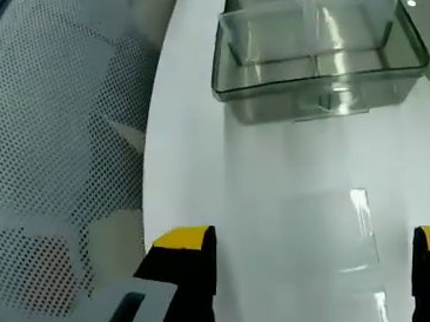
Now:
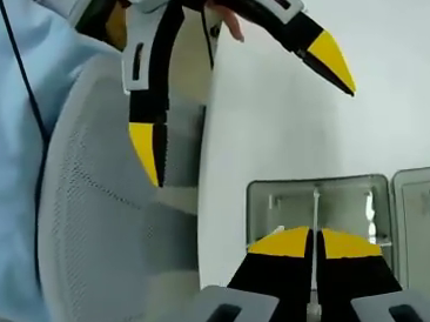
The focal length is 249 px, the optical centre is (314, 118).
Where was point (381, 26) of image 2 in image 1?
out of view
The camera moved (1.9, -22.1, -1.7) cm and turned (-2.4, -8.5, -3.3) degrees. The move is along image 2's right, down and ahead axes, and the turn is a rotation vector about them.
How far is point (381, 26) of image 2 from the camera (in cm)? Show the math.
In image 1: out of view, so can't triangulate
Estimated depth ≈ 30.8 cm
